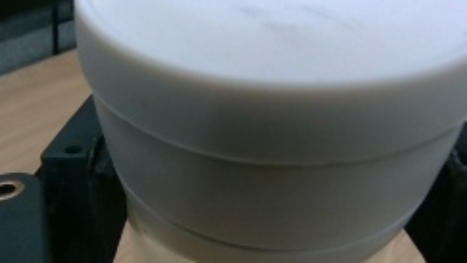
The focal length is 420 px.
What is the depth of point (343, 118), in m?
0.052
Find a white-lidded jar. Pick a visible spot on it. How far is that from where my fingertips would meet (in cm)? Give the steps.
Where the fingertips would meet: pixel (258, 117), depth ≈ 11.2 cm
White-lidded jar: pixel (291, 35), depth ≈ 5.7 cm
Forward = object depth − fingertip depth = 5.7 − 11.2 = -5.5 cm
Right of the fingertips ≈ 0.0 cm
Down from the fingertips ≈ -1.2 cm
Distance = √(forward² + right² + down²) = √((-5.5)² + 0.0² + (-1.2)²) = 5.6 cm
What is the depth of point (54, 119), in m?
0.348
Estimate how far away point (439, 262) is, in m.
0.084
